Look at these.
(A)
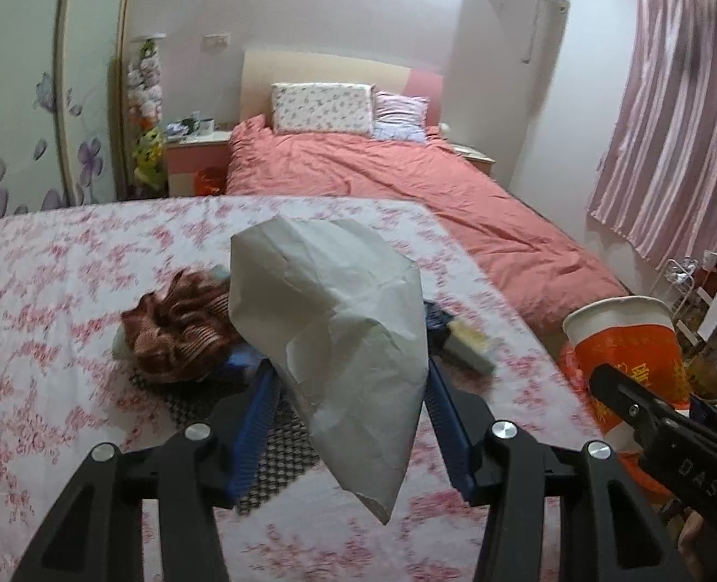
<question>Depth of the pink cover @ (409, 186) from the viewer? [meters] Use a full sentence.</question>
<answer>Relative to the camera, the pink cover @ (409, 186) sits at a depth of 1.42 m.</answer>
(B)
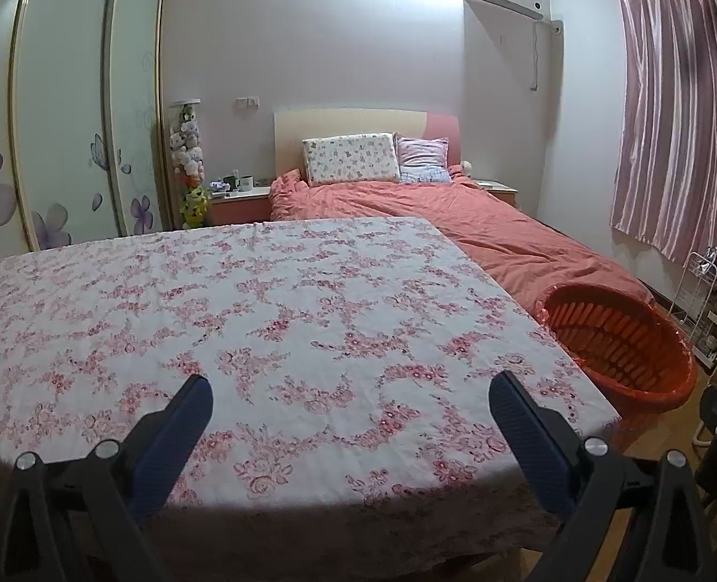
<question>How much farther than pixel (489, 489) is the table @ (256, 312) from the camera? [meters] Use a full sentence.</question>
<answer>Seen from the camera, the table @ (256, 312) lies further off than pixel (489, 489) by about 0.18 m.</answer>
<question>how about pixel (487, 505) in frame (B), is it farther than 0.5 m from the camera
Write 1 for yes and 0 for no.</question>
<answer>0</answer>
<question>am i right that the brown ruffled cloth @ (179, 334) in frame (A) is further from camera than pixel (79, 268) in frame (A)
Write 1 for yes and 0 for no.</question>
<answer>0</answer>
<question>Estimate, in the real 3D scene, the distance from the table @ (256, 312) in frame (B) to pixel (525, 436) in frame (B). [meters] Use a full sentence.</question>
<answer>A string stretched from the table @ (256, 312) in frame (B) to pixel (525, 436) in frame (B) would measure 0.33 m.</answer>
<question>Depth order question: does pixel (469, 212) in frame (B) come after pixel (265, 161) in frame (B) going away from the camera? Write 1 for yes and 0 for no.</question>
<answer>0</answer>
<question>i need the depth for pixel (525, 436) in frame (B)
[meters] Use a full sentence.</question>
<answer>The depth of pixel (525, 436) in frame (B) is 0.09 m.</answer>
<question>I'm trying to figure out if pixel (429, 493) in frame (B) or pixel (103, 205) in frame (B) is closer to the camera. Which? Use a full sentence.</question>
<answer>Between pixel (429, 493) in frame (B) and pixel (103, 205) in frame (B), the one more in the foreground is pixel (429, 493) in frame (B).</answer>
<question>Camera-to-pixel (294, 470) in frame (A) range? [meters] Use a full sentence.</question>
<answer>From where the picture was taken, pixel (294, 470) in frame (A) is about 0.19 m away.</answer>
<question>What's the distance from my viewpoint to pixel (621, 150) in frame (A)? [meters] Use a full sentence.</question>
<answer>Pixel (621, 150) in frame (A) has a depth from the camera of 1.77 m.</answer>
